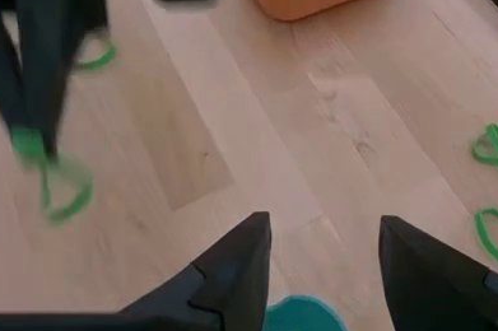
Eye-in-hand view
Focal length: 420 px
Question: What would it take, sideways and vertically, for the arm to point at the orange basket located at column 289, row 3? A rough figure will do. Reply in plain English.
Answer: Aligning the claw with the orange basket in the gripper's own frame takes 1 cm left and 6 cm up.

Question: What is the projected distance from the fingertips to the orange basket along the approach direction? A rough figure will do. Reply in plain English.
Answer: The approach-axis offset between the TCP and the orange basket is 27 cm.

